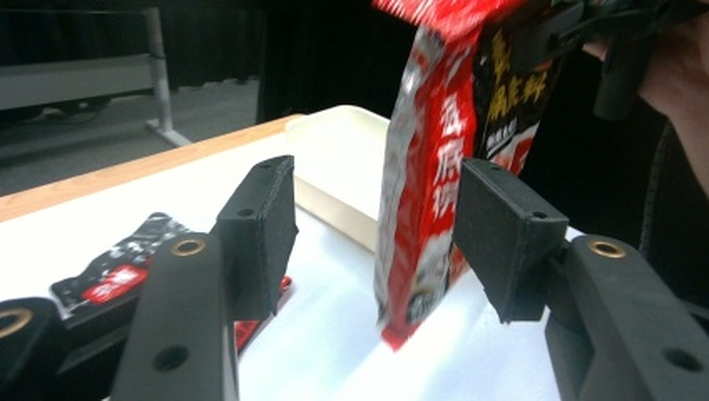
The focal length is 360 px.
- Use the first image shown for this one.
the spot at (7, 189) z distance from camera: 1318 mm
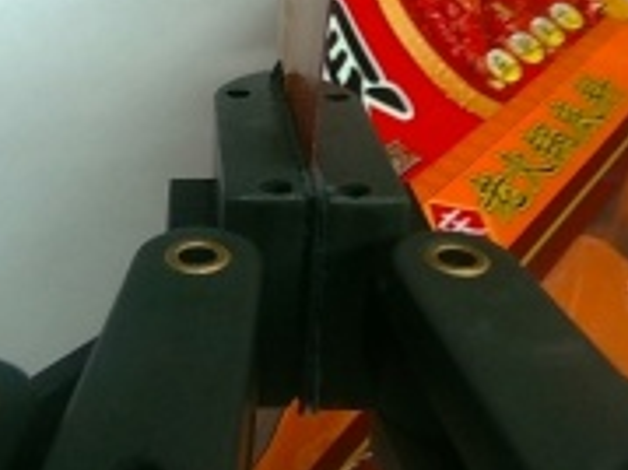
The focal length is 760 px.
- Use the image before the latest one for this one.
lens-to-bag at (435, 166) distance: 172 mm
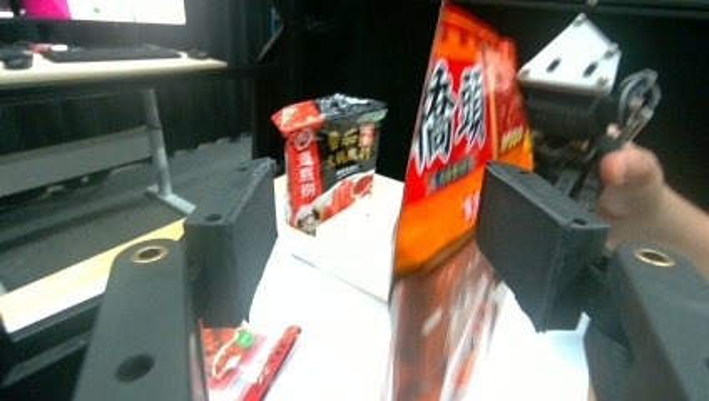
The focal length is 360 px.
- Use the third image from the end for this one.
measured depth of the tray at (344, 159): 495 mm
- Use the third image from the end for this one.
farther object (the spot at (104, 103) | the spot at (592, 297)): The spot at (104, 103)
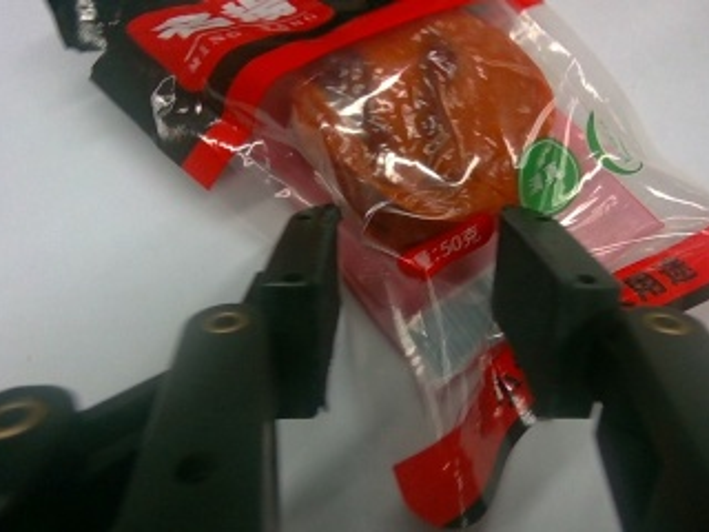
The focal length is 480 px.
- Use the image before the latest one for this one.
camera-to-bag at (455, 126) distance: 140 mm
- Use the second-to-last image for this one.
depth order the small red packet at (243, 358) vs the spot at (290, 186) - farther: The spot at (290, 186)
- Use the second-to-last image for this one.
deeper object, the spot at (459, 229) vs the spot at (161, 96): The spot at (161, 96)
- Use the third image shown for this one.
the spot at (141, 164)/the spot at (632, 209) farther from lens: The spot at (141, 164)
